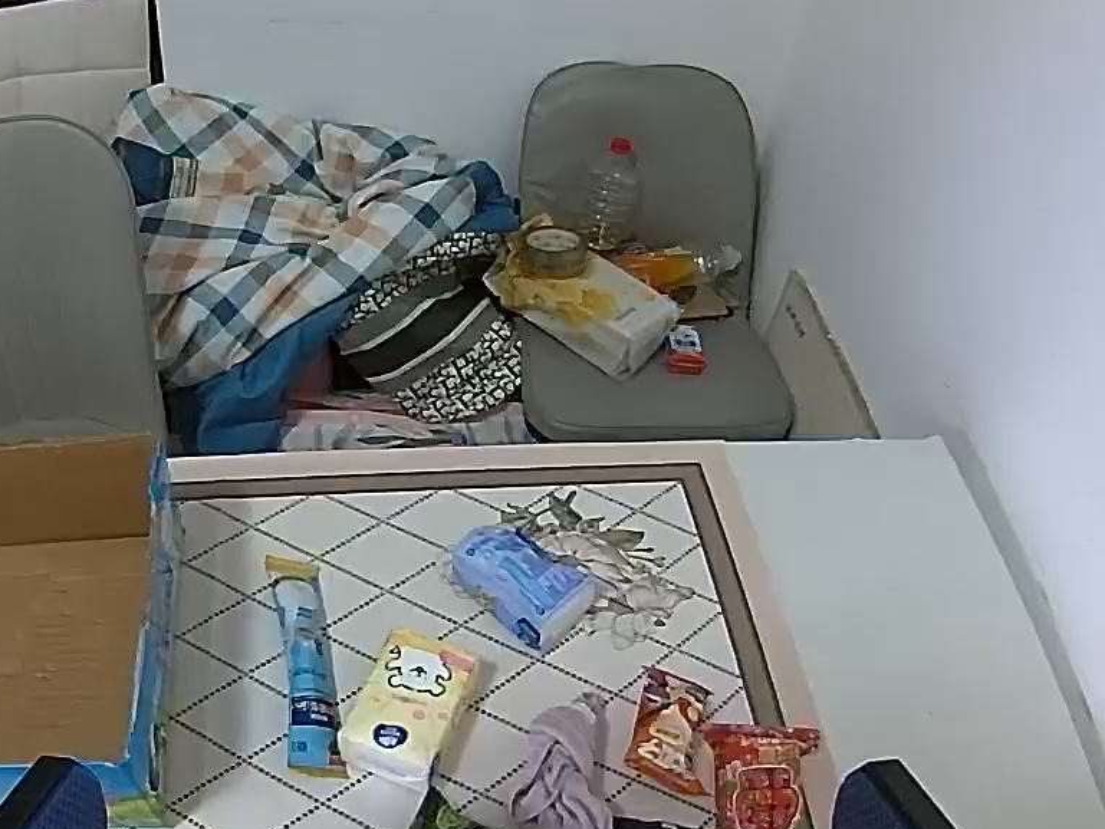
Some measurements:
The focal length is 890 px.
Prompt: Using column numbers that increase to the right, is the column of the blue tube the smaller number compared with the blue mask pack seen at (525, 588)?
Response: Yes

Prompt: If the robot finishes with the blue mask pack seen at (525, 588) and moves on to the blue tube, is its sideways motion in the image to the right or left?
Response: Left

